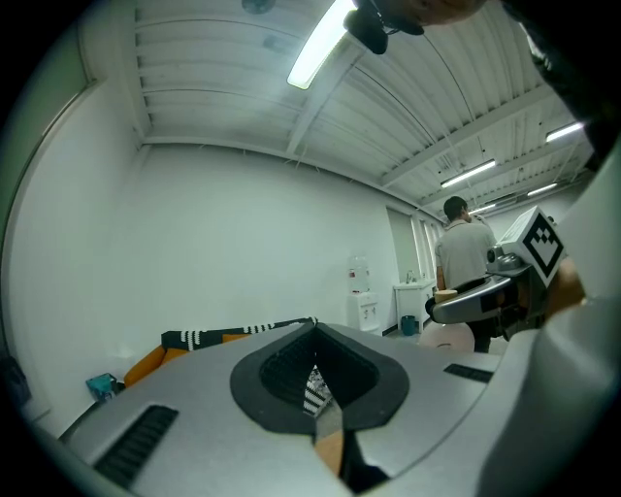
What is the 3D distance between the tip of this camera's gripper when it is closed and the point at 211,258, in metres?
1.54

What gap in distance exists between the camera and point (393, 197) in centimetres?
316.3

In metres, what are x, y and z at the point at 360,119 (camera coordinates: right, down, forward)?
(0.594, -1.630, 1.440)

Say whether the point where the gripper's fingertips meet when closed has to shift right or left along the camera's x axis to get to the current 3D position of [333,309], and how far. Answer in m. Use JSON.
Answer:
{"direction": "right", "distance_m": 0.246}

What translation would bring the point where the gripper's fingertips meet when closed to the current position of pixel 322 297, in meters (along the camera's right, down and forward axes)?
(0.109, 0.523, 1.616)

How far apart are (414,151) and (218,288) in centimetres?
334.3

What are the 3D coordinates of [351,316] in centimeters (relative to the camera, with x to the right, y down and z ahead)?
(47.5, 82.3, 168.3)

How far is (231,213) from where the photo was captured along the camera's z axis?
145.5cm

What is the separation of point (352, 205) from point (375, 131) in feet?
3.82

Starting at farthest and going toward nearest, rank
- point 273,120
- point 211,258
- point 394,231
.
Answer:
1. point 394,231
2. point 273,120
3. point 211,258

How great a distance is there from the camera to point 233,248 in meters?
1.40

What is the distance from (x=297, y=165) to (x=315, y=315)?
2.02 m

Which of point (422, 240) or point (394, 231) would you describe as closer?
point (394, 231)

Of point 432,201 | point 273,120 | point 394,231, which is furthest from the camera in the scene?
point 432,201

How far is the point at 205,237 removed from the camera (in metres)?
1.28

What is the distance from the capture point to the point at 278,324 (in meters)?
1.40

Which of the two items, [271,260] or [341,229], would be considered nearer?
[271,260]

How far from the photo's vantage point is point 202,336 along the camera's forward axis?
1.04 m

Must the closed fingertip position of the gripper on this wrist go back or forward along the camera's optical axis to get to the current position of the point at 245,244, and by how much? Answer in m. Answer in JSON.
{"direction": "forward", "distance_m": 1.354}

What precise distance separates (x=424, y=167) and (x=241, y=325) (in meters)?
3.83

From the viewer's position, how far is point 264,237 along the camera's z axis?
1572mm

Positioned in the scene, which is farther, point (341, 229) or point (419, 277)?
point (419, 277)

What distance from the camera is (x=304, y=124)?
53.23 inches

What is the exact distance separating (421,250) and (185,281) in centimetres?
465.5

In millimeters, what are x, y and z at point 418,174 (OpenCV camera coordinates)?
(2177, -1563, 2455)

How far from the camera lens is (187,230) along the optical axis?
1.21 meters

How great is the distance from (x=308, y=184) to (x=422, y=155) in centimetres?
198.1
